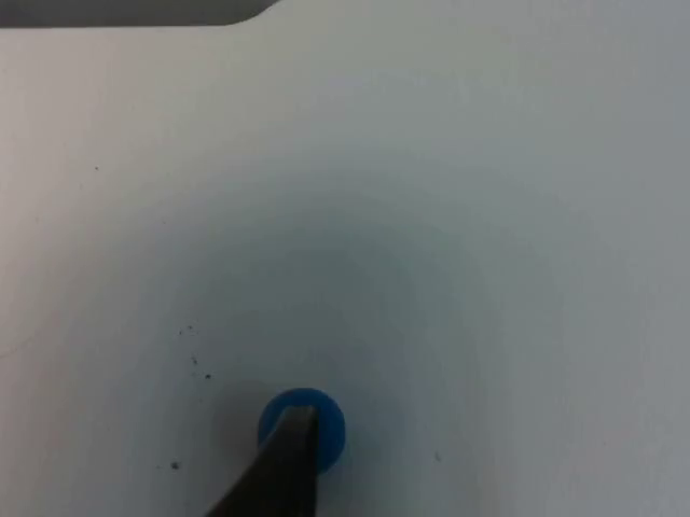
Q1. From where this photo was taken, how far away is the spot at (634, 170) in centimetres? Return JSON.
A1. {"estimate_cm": 41.3}

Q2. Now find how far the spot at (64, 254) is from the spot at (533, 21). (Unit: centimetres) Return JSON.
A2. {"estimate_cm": 34.9}

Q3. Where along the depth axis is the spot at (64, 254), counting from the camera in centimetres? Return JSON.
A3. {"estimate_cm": 39.8}

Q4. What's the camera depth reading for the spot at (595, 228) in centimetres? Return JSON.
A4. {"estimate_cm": 39.7}

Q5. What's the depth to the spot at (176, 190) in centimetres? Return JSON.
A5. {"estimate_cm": 41.4}

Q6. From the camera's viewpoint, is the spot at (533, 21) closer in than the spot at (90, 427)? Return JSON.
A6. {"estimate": false}

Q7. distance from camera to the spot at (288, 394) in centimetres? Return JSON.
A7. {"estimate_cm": 33.1}

